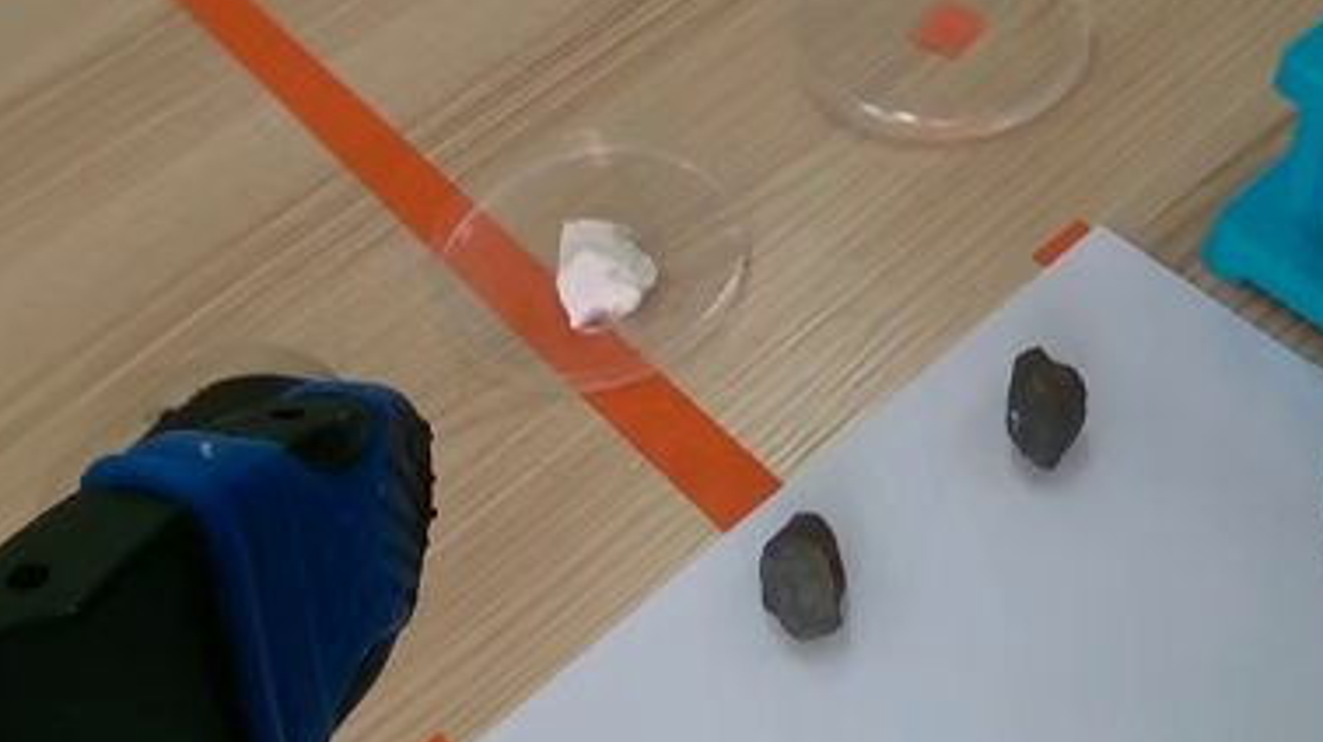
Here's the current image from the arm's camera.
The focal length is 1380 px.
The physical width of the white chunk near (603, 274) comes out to 1 in.
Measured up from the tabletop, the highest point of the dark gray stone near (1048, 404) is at 1 in.
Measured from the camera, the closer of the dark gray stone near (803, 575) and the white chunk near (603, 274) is the dark gray stone.
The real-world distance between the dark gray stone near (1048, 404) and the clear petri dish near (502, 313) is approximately 6 in.
